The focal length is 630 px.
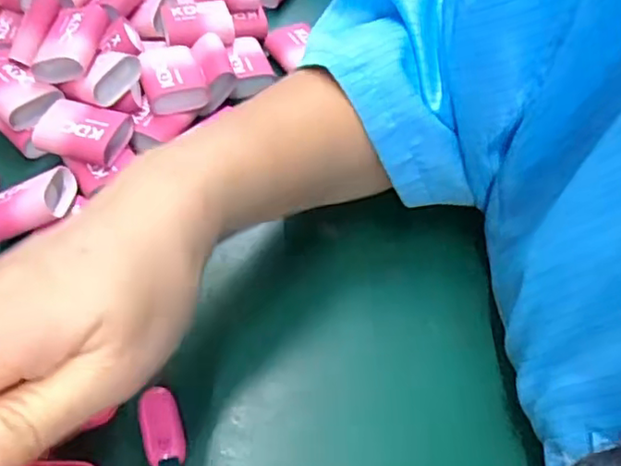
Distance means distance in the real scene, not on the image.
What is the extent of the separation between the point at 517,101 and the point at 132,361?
179mm

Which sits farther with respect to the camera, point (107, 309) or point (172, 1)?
point (172, 1)

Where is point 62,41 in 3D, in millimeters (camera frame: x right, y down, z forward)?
(-133, -103, 329)

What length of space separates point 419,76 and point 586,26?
78mm

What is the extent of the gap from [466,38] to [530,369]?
5.28 inches

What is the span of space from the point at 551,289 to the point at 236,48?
252 mm

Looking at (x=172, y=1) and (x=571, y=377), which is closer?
(x=571, y=377)

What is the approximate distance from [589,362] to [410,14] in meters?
0.166

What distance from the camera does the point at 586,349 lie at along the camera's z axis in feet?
0.747

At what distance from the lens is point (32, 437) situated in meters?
0.160

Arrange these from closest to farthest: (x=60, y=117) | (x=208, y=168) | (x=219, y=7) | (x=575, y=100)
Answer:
1. (x=208, y=168)
2. (x=575, y=100)
3. (x=60, y=117)
4. (x=219, y=7)

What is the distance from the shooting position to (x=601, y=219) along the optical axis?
0.720 feet

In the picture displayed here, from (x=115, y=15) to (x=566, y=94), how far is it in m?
0.268

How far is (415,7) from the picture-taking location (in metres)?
0.287

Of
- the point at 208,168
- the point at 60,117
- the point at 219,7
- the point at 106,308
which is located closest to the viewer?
the point at 106,308

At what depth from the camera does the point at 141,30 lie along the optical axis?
0.392m

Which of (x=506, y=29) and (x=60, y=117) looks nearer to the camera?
(x=506, y=29)

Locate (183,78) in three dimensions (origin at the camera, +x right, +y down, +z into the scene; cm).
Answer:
(-7.2, -8.8, 35.2)

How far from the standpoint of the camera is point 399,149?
11.01 inches

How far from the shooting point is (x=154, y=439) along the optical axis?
24.2 centimetres

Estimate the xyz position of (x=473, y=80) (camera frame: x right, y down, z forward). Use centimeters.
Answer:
(6.7, -6.3, 26.3)

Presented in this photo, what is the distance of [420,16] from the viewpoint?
28.5 centimetres

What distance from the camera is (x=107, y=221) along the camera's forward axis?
194mm
